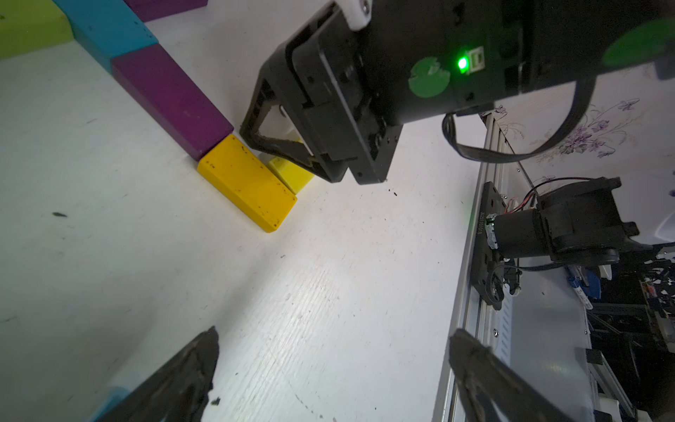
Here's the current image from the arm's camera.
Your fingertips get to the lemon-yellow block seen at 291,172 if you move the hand one inch left, one inch up and four inches forward.
